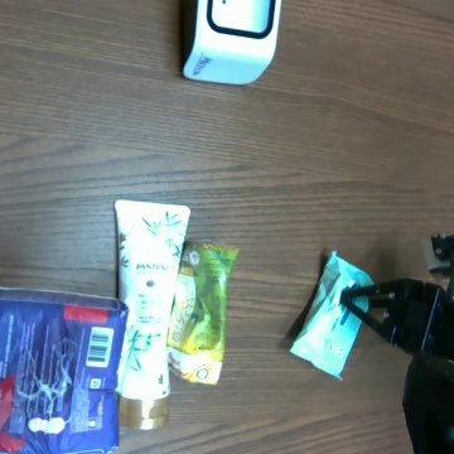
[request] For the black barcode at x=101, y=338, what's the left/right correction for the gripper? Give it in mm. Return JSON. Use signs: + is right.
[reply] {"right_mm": -70}
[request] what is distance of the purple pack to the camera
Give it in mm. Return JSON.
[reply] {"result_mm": 335}
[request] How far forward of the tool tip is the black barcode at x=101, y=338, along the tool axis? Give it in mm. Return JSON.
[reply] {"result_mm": 203}
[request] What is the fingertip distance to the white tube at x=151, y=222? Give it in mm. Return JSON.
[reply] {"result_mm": 321}
